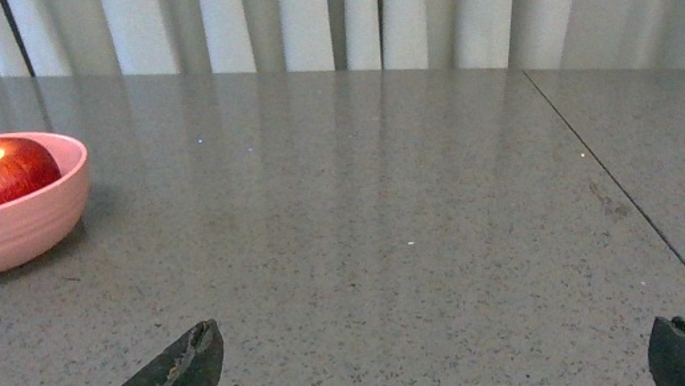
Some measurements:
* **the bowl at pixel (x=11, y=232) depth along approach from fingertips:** 18 cm
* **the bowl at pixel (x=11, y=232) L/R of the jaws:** left
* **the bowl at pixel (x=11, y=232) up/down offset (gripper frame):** down 9 cm
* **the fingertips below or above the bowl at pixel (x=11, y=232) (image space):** below
